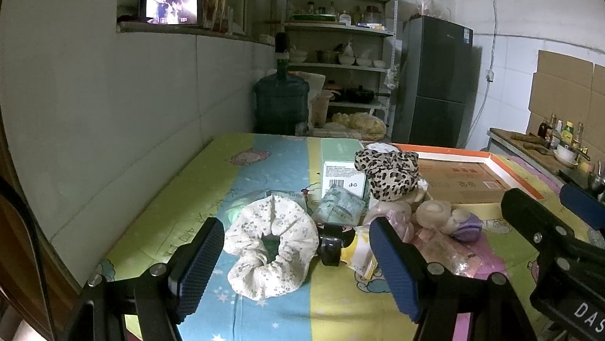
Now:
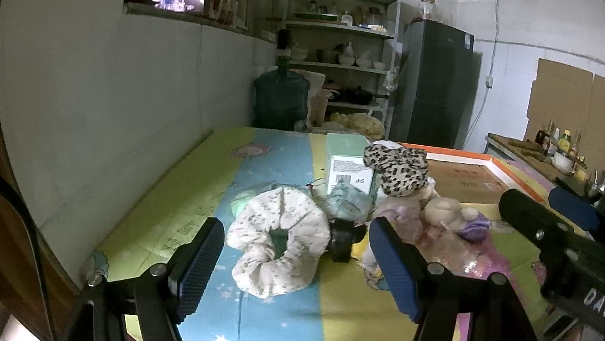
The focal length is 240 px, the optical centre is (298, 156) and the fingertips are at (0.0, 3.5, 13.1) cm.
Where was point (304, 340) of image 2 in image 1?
[295, 340]
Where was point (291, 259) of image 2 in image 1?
[282, 264]
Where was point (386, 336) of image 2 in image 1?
[374, 337]
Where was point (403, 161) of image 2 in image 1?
[393, 166]
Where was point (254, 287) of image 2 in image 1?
[248, 290]
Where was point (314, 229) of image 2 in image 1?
[303, 234]
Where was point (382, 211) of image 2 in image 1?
[373, 215]
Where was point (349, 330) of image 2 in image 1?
[338, 330]
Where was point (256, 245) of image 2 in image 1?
[249, 251]
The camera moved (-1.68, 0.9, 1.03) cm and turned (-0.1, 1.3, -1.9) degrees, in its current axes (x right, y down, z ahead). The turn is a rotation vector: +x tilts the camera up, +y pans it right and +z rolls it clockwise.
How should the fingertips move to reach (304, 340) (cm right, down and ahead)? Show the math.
In image 1: (295, 340)
Lens distortion: too large to triangulate
Depth by eye: about 14.9 cm
Right of the camera: about 0.5 cm
Down from the camera: about 14.6 cm
Offset = (right, down, depth) - fingertips = (0.5, 14.6, 14.9) - (0.0, 3.5, 13.1) = (0.5, 11.1, 1.8) cm
Between the fingers? no
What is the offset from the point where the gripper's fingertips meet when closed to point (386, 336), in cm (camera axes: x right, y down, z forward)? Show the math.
In image 1: (374, 337)
Lens distortion: too large to triangulate
Depth by eye: about 14.8 cm
Right of the camera: about 7.4 cm
Down from the camera: about 15.1 cm
Offset = (right, down, depth) - fingertips = (7.4, 15.1, 14.8) - (0.0, 3.5, 13.1) = (7.4, 11.6, 1.7) cm
Between the fingers? no
